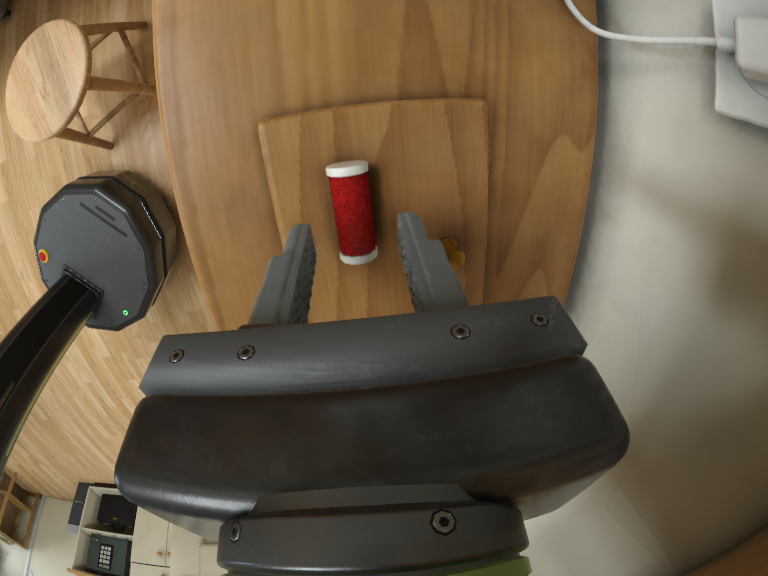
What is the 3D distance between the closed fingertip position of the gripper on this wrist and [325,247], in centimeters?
4.3

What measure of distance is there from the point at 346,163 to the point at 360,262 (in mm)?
56

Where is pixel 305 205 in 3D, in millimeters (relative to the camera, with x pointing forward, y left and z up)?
(182, 46, 48)

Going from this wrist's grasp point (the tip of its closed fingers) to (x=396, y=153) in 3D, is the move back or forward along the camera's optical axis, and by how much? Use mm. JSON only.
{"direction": "forward", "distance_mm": 19}

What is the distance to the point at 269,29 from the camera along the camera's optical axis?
0.443ft

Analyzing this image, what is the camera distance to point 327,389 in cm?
6.5

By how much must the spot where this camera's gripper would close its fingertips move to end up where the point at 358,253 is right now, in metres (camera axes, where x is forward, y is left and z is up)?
(0.022, 0.000, -0.007)

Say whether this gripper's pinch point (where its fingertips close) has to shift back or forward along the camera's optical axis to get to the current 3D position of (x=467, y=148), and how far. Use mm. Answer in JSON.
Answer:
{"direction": "forward", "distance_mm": 27}

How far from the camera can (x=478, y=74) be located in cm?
17.5

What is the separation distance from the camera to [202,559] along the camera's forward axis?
1.972 ft

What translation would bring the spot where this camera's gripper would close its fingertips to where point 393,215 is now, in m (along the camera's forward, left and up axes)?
(0.038, -0.020, 0.019)

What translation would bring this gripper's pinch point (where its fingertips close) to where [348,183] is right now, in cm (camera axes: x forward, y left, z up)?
(0.1, 0.4, 2.7)

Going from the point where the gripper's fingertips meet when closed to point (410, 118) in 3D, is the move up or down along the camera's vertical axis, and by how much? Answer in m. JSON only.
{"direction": "up", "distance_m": 0.072}

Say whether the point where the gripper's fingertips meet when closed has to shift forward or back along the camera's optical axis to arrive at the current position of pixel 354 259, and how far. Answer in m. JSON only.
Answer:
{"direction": "forward", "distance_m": 0.023}

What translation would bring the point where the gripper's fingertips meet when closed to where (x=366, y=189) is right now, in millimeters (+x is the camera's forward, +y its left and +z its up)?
(8, -5, 26)

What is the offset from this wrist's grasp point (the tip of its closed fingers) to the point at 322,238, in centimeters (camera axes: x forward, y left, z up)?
(3.4, 2.3, 0.4)

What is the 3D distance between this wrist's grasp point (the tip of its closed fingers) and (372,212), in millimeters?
40

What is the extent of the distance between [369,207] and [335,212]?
0.019 meters

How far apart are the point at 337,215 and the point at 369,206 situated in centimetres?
1.8

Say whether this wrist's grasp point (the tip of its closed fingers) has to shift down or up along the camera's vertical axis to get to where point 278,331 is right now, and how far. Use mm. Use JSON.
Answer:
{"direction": "down", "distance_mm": 37}
